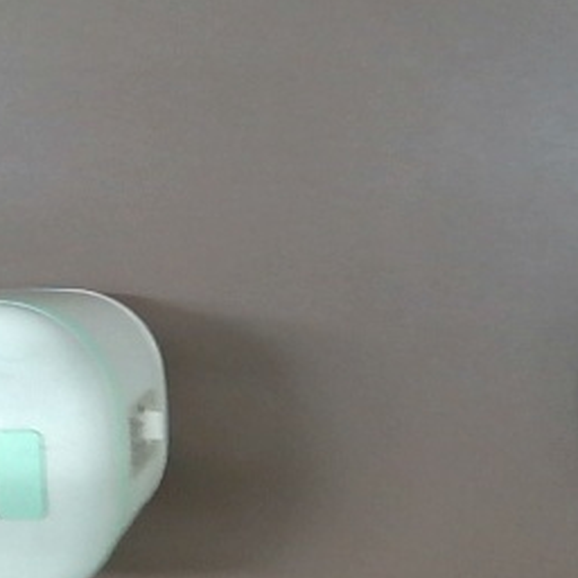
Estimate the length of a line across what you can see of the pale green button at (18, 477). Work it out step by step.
Physical span ≈ 4.3 cm
Endpoints: (18, 430), (18, 518)
Apparent span = 518 - 430 = 88 px
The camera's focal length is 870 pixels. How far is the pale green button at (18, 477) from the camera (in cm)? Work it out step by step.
Distance from the camera = focal length · physical span / apparent span = 870 · 4.3 / 88 = 42.5 cm
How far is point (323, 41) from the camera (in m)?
0.551
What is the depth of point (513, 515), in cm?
57.8
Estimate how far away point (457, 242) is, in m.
0.559
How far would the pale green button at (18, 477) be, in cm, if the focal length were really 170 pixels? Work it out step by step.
Distance from the camera = focal length · physical span / apparent span = 170 · 4.3 / 88 = 8.3 cm
